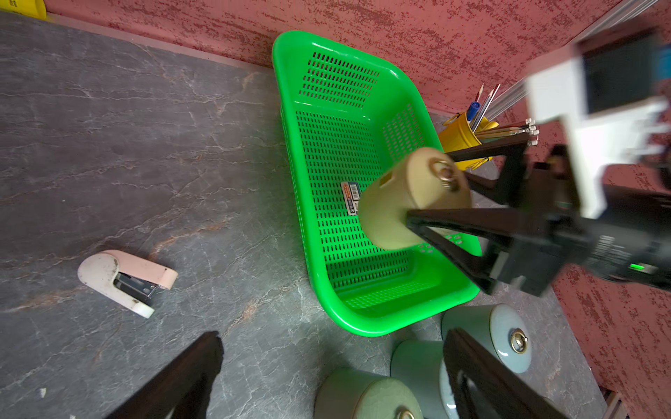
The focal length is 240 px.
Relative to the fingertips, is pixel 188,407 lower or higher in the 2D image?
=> Pixel 188,407 is lower in the 2D image.
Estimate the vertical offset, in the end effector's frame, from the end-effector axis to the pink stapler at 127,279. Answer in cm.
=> Move 6.2 cm down.
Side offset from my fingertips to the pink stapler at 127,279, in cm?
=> Roughly 18.5 cm to the left.
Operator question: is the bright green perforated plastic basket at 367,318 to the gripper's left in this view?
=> no
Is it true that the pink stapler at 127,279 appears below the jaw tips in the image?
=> No.
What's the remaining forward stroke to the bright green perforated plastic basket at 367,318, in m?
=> Estimated 0.092 m.
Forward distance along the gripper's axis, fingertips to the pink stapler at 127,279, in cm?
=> It's 10.0 cm.
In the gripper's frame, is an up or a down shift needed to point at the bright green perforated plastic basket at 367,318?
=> It's down.
